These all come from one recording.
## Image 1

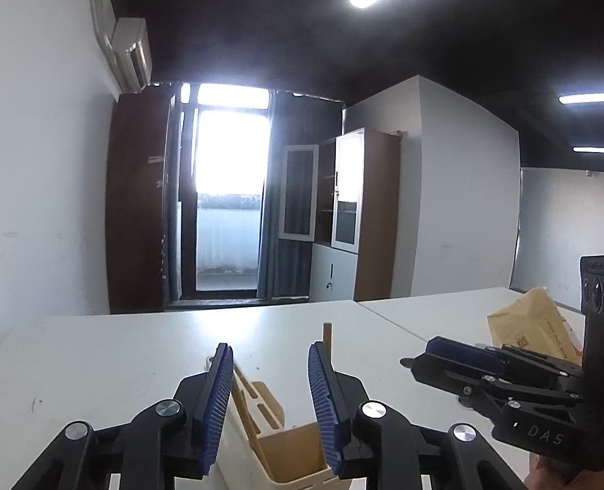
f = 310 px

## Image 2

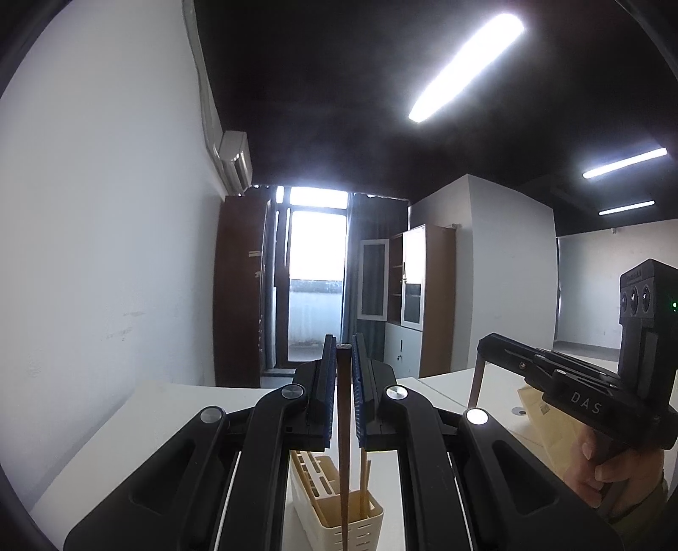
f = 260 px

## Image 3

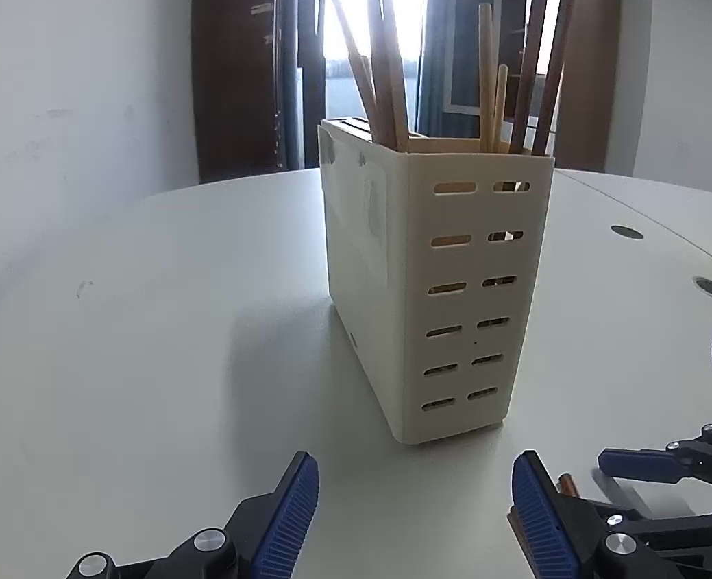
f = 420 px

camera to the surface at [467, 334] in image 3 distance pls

0.20 m

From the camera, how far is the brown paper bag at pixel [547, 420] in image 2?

0.41 m

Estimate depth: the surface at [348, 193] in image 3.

0.26 m

